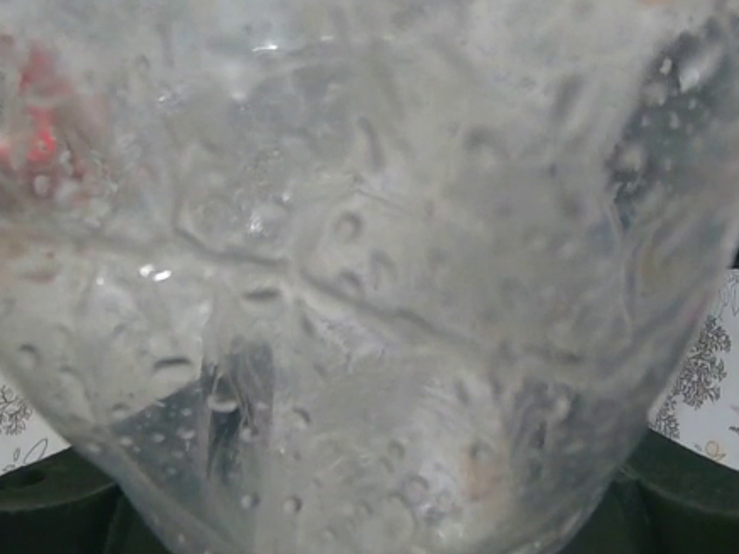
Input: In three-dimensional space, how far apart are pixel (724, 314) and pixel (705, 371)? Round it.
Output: 3 cm
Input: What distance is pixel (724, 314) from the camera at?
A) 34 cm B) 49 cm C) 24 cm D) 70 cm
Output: A) 34 cm
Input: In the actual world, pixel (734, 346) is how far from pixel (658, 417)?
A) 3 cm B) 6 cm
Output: B) 6 cm
